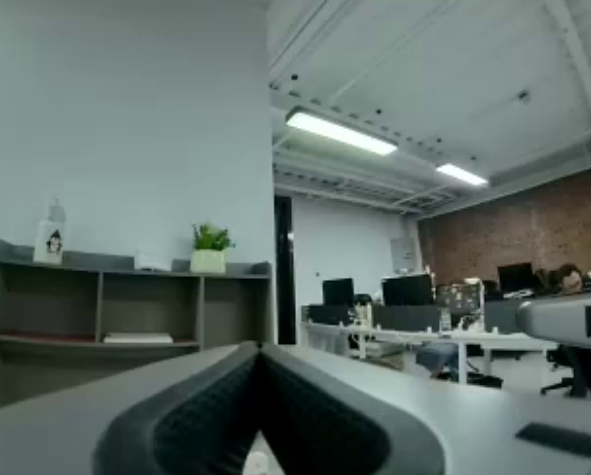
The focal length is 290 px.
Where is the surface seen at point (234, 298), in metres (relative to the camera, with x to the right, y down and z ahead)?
(-0.221, 0.228, 1.055)

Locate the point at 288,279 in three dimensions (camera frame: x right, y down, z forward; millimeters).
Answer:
(-95, 622, 4354)

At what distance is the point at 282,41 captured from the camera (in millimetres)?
1799

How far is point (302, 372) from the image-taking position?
0.305ft

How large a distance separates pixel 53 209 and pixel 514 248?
5.748 m

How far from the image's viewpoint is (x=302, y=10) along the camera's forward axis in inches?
60.97

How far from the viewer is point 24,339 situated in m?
0.557

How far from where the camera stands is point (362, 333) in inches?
126.17

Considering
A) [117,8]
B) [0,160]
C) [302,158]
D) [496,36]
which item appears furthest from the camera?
[302,158]

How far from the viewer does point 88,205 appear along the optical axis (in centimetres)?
81.1

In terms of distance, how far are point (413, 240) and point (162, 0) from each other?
5.554 meters

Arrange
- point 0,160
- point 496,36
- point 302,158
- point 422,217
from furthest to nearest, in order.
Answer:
point 422,217
point 302,158
point 496,36
point 0,160

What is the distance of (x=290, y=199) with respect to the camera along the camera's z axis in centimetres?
454.9

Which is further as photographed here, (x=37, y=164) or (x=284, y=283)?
(x=284, y=283)

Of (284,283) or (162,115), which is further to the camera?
(284,283)

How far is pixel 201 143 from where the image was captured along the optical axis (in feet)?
3.551

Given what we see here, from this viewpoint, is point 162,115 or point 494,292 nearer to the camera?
point 162,115

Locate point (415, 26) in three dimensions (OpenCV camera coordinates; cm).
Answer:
(88.2, -143.0, 170.1)

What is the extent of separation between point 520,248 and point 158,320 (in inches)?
212.56

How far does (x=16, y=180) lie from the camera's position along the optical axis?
67.7 cm

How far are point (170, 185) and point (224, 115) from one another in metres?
0.417

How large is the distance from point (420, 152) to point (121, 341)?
12.146ft

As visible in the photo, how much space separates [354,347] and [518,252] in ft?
10.194
